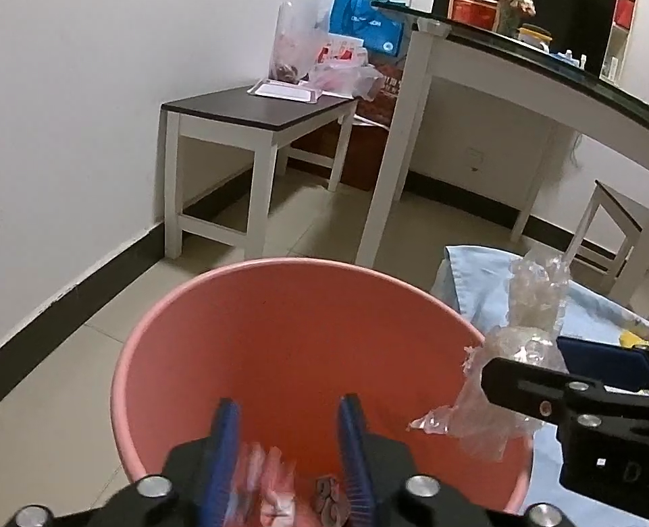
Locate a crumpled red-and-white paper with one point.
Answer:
(273, 505)

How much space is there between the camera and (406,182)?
196.1 centimetres

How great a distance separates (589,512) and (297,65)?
5.397ft

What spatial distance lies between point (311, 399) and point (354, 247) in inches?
43.84

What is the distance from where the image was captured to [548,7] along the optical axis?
120.5cm

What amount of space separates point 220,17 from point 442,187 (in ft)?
4.247

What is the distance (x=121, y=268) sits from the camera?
0.943 metres

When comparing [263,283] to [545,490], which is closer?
[545,490]

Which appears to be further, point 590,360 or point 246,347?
point 246,347

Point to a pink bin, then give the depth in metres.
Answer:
(287,343), 0.303 metres

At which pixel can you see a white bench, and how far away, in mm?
[260, 127], 885 mm

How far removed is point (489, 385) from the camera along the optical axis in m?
0.151

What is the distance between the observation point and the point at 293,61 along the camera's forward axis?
1494 mm

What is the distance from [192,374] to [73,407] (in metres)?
0.600

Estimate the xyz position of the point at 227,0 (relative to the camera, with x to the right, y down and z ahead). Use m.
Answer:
(-0.256, -0.761, 0.995)

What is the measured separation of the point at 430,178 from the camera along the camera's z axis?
192.5 centimetres

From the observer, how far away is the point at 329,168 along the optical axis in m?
1.823

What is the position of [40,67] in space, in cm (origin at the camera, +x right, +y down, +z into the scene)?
(-46.6, -34.9, 52.5)

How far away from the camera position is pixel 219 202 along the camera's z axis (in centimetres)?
140.1

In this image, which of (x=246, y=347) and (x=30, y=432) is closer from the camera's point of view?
(x=246, y=347)
